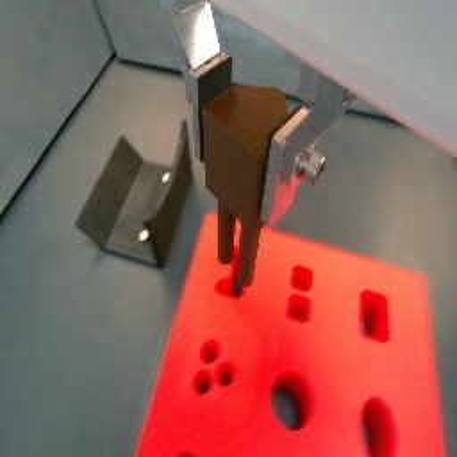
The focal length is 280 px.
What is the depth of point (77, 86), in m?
0.477
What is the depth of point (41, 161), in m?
0.424
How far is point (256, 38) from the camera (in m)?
0.464
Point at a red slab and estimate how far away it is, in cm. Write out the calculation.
Position in the image: (347, 336)
Opposite edges: (170, 335), (431, 335)
Size in the image = 431 - 170 = 261 px
True size ≈ 23.7 cm
Distance = focal length × true size / size in the image = 280 × 23.7 / 261 = 25.4 cm
